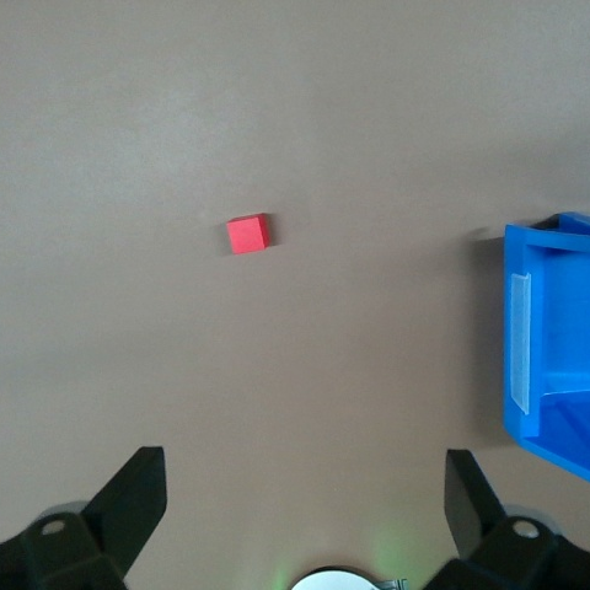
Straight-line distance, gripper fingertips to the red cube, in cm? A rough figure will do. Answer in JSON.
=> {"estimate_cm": 38}
